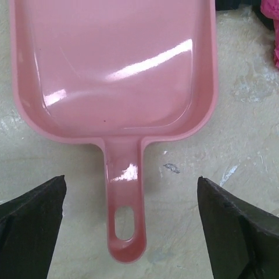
**How far would the fingers have to move in a straight line to touch the dustpan handle at (127,203)? (in centimetres) A rough figure will do. Just the number.**
3

